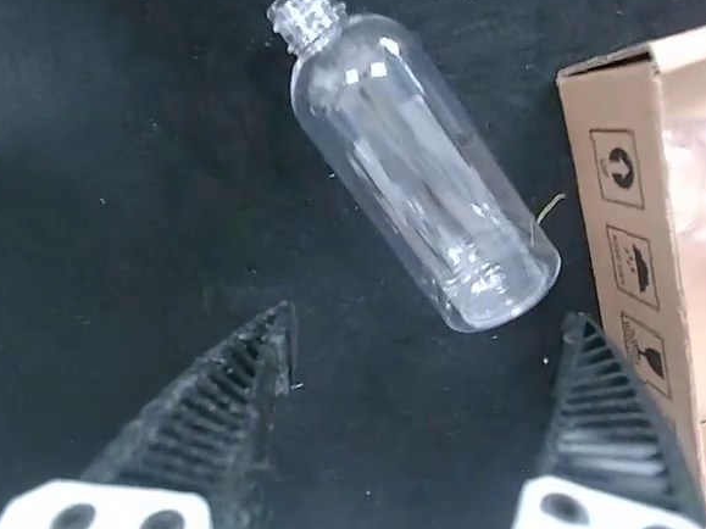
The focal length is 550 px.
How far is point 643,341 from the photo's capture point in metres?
0.183

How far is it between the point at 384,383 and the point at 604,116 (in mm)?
115

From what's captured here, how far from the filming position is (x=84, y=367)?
19.0 centimetres

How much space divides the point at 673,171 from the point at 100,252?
198 millimetres

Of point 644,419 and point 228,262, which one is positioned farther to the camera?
point 228,262

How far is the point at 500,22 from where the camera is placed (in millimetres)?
180

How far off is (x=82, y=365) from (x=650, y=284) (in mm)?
184

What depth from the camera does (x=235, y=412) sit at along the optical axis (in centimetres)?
9.9

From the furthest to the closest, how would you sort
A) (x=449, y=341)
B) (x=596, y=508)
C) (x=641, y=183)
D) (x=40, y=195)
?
(x=449, y=341)
(x=40, y=195)
(x=641, y=183)
(x=596, y=508)

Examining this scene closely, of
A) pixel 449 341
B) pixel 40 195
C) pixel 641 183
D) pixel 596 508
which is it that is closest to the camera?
pixel 596 508

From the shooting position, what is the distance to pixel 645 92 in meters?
0.140

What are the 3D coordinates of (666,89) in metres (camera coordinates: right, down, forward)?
(0.107, -0.060, 0.189)

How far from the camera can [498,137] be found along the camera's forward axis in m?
0.188

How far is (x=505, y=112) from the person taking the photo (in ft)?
0.612

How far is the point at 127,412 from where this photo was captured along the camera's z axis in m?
0.195

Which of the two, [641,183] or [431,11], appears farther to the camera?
[431,11]

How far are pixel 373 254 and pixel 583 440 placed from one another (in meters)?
0.113

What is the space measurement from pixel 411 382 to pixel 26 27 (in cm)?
17.0

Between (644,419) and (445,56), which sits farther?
(445,56)

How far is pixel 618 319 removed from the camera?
0.643ft

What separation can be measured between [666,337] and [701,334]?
6.1cm

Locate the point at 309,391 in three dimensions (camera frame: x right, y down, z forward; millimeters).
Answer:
(-16, 46, 202)

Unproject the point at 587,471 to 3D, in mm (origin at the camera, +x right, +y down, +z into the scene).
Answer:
(34, 30, 83)
